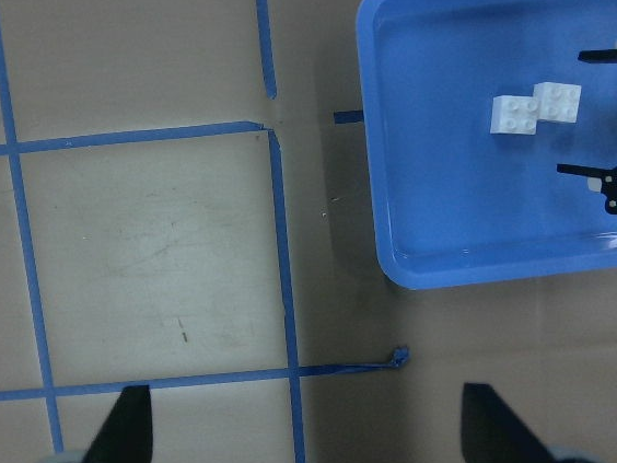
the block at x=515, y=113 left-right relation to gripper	right
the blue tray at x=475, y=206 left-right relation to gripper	right
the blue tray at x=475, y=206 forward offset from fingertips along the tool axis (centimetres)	32
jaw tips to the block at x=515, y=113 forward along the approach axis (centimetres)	30
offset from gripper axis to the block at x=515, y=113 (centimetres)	20 right / 11 up
